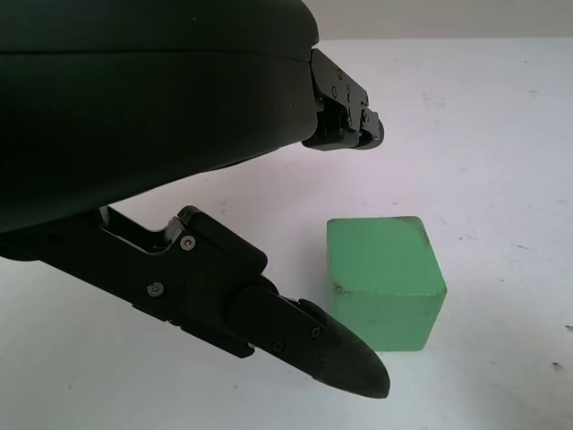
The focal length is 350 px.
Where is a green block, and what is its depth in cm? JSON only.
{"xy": [389, 286], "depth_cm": 13.8}
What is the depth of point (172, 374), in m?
0.17
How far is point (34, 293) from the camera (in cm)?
21.1
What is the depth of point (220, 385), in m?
0.16
